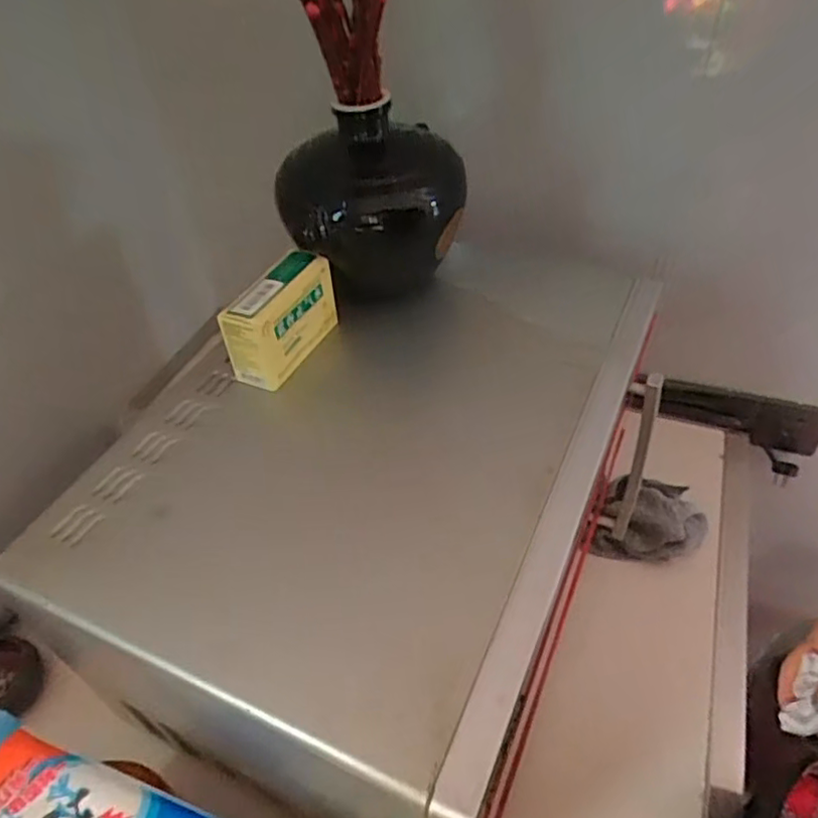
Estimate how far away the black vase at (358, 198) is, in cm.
56.0
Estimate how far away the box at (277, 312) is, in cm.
53.8
